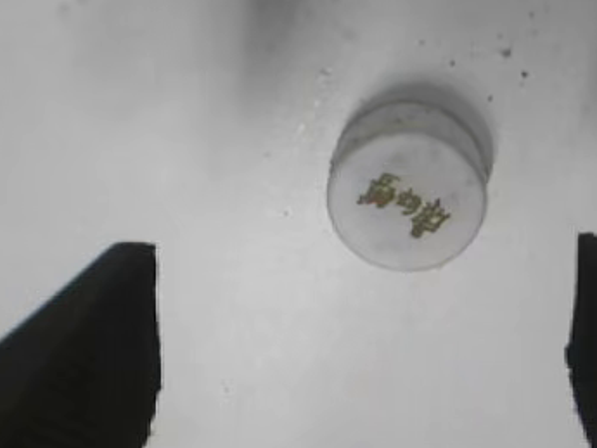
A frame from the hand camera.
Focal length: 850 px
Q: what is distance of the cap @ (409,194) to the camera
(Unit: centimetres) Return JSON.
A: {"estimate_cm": 14.7}
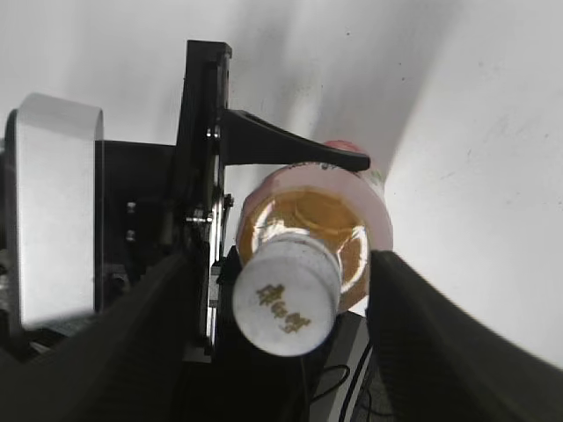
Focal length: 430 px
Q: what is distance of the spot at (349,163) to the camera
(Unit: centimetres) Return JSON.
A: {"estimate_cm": 19.0}
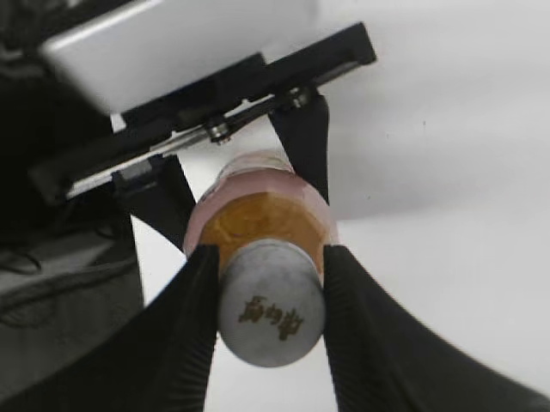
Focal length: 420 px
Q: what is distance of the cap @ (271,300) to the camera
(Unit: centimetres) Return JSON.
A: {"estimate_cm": 10.3}
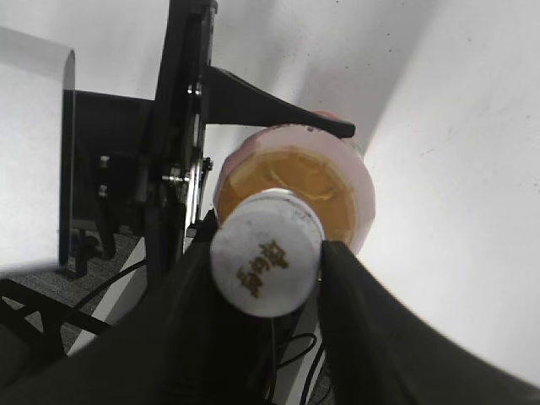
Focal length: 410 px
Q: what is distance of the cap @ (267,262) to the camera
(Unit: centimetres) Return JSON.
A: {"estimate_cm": 10.3}
